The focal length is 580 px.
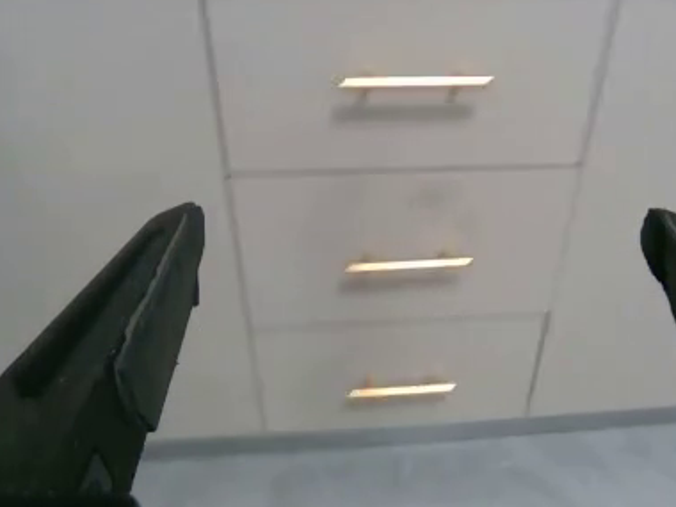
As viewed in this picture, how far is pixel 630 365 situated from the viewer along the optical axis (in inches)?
34.50

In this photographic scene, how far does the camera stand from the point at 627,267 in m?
0.76

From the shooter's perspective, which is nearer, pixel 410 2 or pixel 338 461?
pixel 410 2

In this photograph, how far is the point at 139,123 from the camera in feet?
2.01

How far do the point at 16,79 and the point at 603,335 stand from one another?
79.5 cm

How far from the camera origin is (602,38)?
0.57m

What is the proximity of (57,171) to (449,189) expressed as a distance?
426 millimetres

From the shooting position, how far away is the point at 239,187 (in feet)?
2.17

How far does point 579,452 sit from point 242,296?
0.58 meters

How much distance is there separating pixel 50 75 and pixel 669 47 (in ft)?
2.04

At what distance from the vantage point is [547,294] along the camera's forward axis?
0.78m

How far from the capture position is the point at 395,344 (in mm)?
823

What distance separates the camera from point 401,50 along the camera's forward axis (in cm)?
57.3

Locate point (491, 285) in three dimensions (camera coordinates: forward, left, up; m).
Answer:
(0.764, -0.205, -0.042)

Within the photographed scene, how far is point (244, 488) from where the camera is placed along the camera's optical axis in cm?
88.6

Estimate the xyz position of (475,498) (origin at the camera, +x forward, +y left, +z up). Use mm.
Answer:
(849, -203, -358)

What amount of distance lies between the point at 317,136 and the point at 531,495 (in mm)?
612

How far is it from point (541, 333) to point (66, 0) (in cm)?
69.7

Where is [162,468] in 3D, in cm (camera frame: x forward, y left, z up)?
(91.9, 26.2, -32.5)

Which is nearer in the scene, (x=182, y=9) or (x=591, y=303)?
(x=182, y=9)

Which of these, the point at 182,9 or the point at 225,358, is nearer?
the point at 182,9
